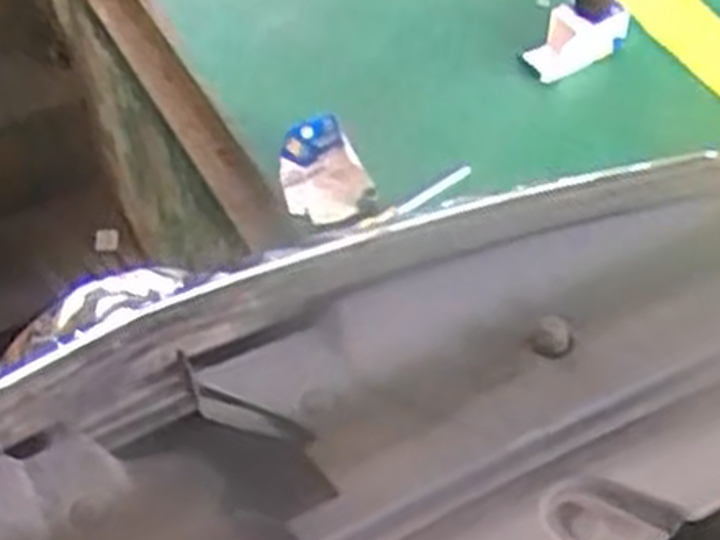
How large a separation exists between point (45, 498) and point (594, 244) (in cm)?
37.2

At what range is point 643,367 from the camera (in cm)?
71.6

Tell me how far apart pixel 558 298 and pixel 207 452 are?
234 millimetres

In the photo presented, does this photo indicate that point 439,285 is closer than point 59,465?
No

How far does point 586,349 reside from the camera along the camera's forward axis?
0.73 metres

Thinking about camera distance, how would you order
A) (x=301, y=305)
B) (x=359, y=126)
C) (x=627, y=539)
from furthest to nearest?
1. (x=359, y=126)
2. (x=301, y=305)
3. (x=627, y=539)

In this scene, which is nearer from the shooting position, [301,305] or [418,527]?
[418,527]

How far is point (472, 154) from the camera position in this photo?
203.0cm

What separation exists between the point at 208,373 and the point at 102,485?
0.288ft

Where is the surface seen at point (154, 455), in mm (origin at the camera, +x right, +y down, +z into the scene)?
(-118, 106, 700)

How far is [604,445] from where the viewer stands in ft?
2.19

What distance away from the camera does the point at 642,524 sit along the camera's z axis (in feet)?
2.11

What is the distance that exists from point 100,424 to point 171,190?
5.087 ft

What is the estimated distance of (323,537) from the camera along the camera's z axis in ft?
2.14

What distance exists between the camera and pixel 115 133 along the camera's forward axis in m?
2.36

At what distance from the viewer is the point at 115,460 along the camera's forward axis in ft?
2.26

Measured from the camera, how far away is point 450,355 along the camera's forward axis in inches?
29.14

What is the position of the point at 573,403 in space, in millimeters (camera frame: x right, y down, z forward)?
(120, 75, 692)

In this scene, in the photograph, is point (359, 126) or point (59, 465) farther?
point (359, 126)

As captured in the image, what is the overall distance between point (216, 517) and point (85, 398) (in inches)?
3.97

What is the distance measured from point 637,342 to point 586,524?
0.13 metres

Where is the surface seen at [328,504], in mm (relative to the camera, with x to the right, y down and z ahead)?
(-18, 129, 674)

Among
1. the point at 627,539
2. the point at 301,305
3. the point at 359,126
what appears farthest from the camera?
the point at 359,126
